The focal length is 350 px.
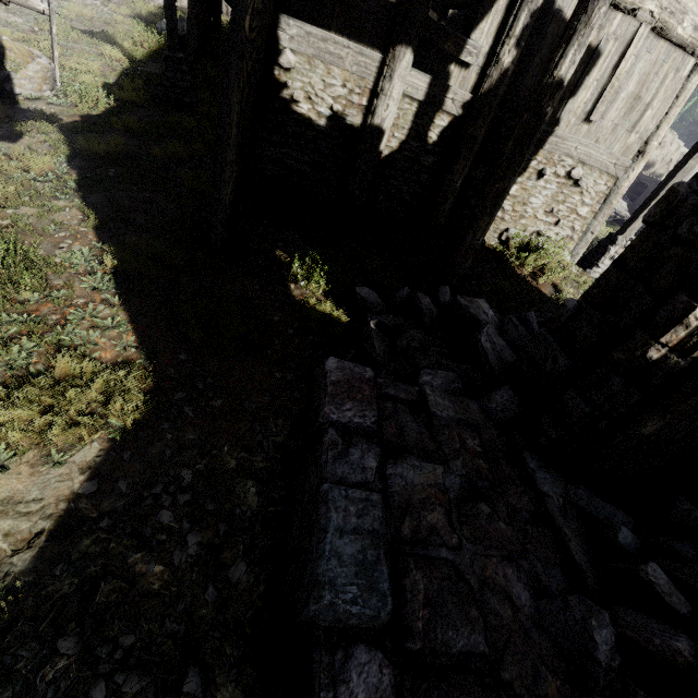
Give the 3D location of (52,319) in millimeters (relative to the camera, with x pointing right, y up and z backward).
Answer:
(-3652, 370, -4305)

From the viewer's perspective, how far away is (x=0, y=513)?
111 inches

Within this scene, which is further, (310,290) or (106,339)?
(310,290)

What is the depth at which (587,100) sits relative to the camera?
304 inches

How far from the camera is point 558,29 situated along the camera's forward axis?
6848 mm

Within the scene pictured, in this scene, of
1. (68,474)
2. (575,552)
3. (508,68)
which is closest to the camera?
(575,552)

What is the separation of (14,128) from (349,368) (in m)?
9.59

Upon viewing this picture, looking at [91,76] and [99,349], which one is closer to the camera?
[99,349]

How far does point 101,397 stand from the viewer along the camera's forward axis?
365 centimetres

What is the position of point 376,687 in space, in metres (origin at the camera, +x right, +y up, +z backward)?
(0.15, -1.79, -1.85)

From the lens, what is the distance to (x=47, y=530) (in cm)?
283

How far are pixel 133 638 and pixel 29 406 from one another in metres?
2.34

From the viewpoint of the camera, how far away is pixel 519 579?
265 centimetres

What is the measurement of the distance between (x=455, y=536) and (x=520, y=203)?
9.01 m

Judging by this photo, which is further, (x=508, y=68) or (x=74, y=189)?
(x=508, y=68)

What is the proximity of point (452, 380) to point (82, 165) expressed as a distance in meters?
8.26

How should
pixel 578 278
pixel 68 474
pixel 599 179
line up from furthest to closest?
1. pixel 578 278
2. pixel 599 179
3. pixel 68 474

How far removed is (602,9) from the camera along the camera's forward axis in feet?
16.2

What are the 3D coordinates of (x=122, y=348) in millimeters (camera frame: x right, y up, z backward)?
(-2766, 7, -4266)

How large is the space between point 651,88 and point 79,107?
13.8 meters

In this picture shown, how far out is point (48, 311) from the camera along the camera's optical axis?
172 inches

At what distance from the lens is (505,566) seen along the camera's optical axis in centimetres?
269

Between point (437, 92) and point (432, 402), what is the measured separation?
666cm
